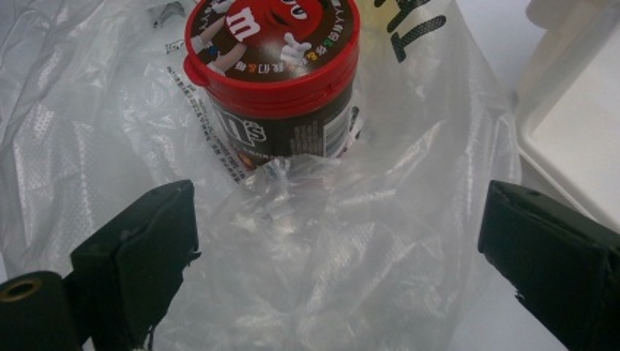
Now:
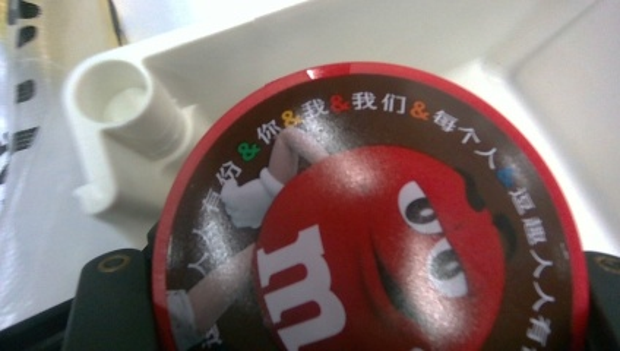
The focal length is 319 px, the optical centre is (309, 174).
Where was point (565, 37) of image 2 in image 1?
out of view
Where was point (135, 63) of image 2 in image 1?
out of view
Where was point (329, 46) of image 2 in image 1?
out of view
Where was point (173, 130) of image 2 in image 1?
out of view
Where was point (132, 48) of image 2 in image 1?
out of view
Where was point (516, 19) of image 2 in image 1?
out of view
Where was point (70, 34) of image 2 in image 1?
out of view
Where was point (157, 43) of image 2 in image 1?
out of view
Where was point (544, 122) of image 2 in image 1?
out of view
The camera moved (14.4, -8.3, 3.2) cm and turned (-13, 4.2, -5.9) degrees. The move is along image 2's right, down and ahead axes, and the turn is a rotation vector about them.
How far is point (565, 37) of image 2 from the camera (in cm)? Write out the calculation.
In image 1: out of view, so can't triangulate
Estimated depth ≈ 14.1 cm
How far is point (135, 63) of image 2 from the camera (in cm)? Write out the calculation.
In image 1: out of view, so can't triangulate
Estimated depth ≈ 7.3 cm
